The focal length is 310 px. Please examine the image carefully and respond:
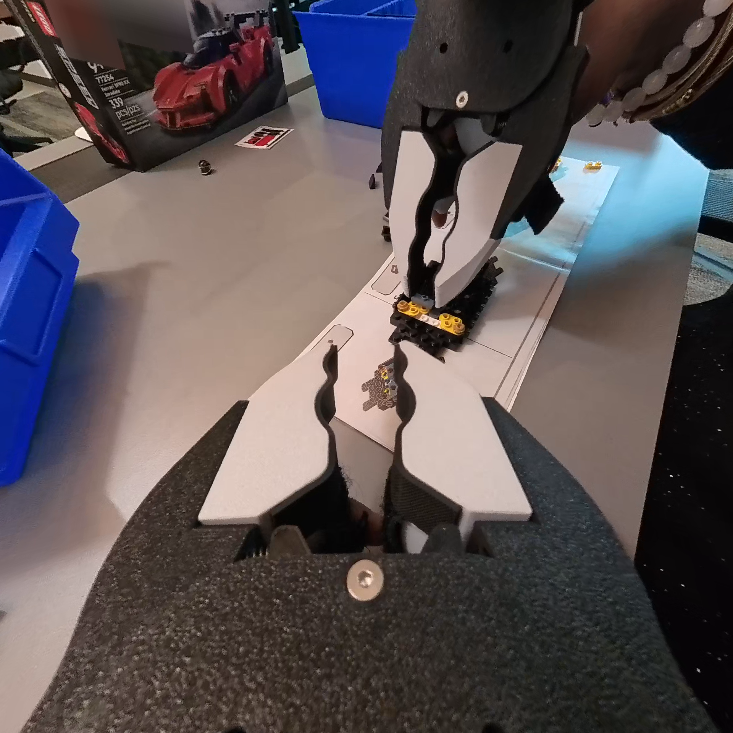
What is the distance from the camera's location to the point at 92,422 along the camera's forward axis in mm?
186

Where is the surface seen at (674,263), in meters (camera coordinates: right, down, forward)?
(0.236, -0.079, 0.236)

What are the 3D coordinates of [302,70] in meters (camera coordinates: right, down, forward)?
(-0.120, -0.561, 0.583)

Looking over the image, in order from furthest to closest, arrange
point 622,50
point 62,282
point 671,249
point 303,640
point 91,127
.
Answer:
1. point 91,127
2. point 671,249
3. point 62,282
4. point 622,50
5. point 303,640

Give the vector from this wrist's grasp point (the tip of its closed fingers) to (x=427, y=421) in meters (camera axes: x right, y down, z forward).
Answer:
(0.017, 0.024, -0.059)

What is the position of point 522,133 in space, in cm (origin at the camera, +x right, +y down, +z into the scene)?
(7.0, -10.5, 13.8)

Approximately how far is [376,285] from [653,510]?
206 mm

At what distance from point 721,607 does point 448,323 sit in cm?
17.3

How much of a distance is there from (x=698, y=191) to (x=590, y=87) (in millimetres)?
243

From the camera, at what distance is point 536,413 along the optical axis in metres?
0.175

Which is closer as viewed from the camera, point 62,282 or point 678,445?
point 678,445

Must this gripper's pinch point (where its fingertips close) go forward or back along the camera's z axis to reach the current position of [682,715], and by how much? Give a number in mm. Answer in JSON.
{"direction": "back", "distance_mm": 105}

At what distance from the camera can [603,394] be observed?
178 mm

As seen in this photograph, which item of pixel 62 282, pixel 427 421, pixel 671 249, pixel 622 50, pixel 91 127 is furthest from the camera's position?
pixel 91 127

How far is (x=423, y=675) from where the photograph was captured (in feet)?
0.133

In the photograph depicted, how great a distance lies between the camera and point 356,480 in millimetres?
159

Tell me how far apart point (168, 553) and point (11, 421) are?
175 millimetres

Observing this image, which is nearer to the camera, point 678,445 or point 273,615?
point 273,615

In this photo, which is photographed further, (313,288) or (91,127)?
(91,127)

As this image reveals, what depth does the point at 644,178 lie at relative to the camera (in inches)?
12.02

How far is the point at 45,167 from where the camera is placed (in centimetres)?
39.7

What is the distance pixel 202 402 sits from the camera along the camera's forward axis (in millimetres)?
190

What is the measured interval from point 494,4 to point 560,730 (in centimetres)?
21.3

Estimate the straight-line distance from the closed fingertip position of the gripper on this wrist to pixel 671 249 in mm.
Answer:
277

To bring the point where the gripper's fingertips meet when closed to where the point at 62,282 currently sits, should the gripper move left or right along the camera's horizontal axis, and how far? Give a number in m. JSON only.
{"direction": "left", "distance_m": 0.204}

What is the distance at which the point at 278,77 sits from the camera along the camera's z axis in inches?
17.84

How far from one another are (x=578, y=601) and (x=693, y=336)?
0.788ft
